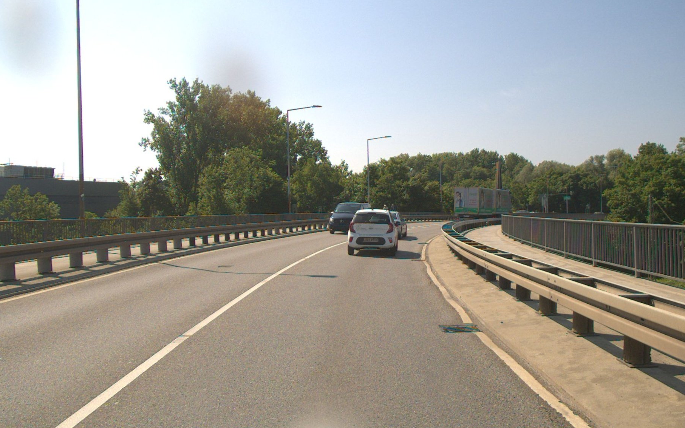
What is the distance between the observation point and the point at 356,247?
19698 millimetres

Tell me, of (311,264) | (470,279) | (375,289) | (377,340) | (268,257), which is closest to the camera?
(377,340)

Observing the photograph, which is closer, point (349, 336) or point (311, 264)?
point (349, 336)

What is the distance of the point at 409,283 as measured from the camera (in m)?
12.5

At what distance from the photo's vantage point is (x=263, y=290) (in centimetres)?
1109

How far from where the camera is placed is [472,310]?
29.7 feet

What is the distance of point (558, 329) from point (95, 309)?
6422 mm

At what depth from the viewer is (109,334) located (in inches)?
288

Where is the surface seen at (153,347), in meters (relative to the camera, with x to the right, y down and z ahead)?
(-2.05, 1.37, 6.63)

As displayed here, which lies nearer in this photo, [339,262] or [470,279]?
[470,279]

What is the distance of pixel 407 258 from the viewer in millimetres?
18797

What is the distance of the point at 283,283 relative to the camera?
12.1 meters

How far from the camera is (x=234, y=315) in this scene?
852 centimetres

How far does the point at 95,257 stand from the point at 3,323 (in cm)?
909

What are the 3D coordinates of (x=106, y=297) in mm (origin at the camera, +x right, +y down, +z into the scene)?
(-3962, 1341, 10280)

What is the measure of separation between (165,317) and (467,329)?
4089 millimetres

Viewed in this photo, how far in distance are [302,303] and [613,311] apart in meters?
5.31

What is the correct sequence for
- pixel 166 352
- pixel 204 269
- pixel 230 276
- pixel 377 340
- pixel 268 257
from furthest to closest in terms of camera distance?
pixel 268 257, pixel 204 269, pixel 230 276, pixel 377 340, pixel 166 352

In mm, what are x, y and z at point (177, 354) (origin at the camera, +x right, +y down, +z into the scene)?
(-1721, 1397, 6373)

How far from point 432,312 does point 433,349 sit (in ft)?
7.41

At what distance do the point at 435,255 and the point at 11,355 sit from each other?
577 inches

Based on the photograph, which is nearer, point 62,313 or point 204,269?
point 62,313

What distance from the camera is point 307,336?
23.7ft
